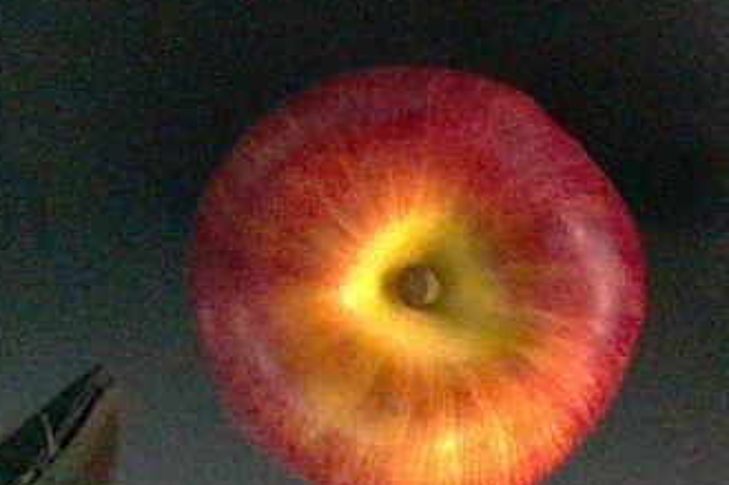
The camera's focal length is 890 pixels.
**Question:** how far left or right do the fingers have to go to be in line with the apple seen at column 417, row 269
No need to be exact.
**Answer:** Centering the tool tip on the apple seen at column 417, row 269 calls for a sideways translation of 7 millimetres left.

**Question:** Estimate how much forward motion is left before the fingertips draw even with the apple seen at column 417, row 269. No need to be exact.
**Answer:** The along-axis distance from the fingertips to the apple seen at column 417, row 269 works out to 40 millimetres.

